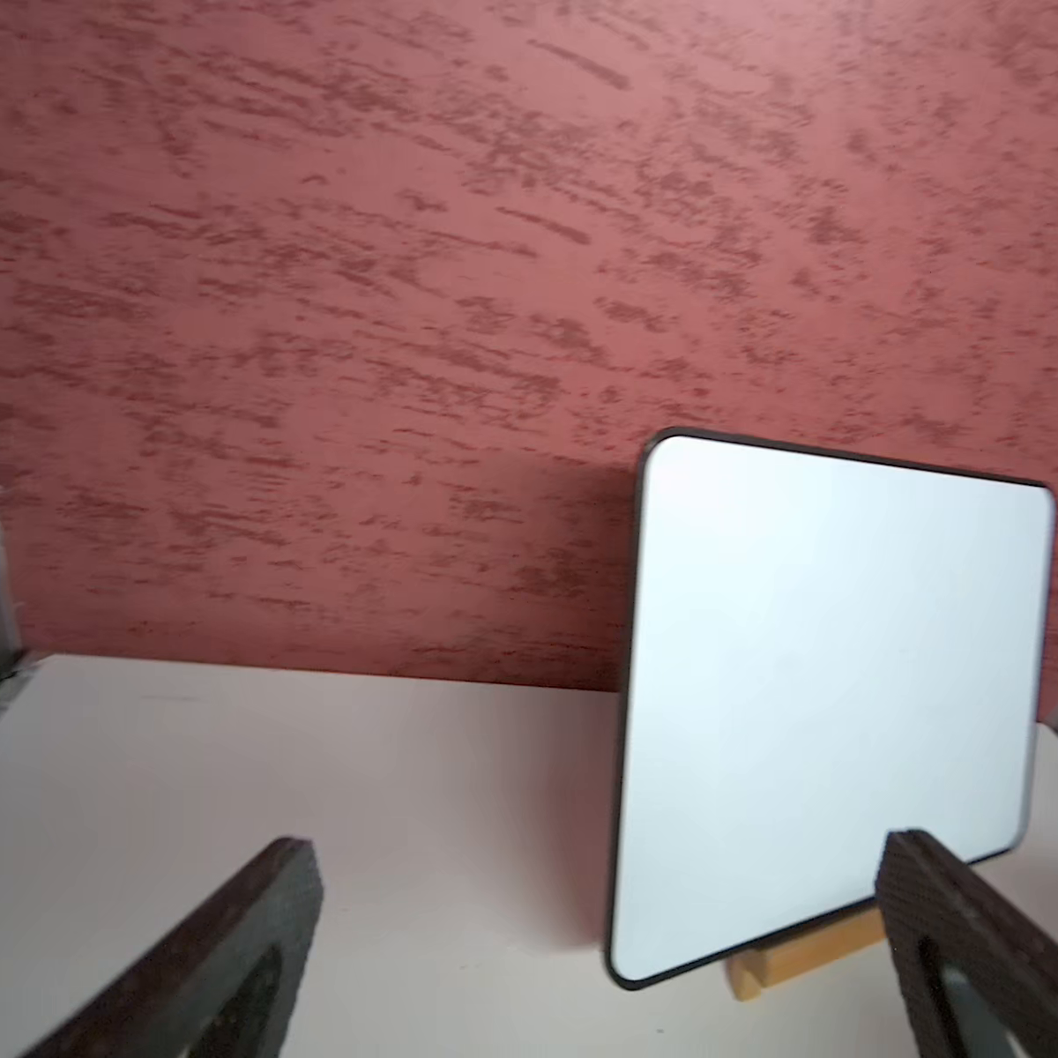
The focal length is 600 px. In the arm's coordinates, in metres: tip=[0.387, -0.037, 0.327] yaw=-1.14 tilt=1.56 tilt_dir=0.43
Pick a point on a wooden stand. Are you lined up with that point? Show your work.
Wooden stand: at (756, 967)
Spot straight below the gripper: below the image
Error right in the image ≈ 0.184 m
Error up in the image ≈ 0.154 m
Image right, in the arm's axes = (cos(yaw), sin(yaw)) = (cos(-1.14), sin(-1.14)) = (0.418, -0.909)
Image up, in the arm's axes = (-sin(yaw), cos(yaw)) = (0.909, 0.418)
Move = error right × image right + error up × image up = 0.184 × (0.418, -0.909) + 0.154 × (0.909, 0.418) = (0.217, -0.103) m
Goal = tip + move = (0.387, -0.037) + (0.217, -0.103) = (0.604, -0.140) m
Distance to move = √(0.217² + (-0.103)²) = 0.240 m
Lined up (within 0.02 m)? 0.240 ≥ 0.02, so no
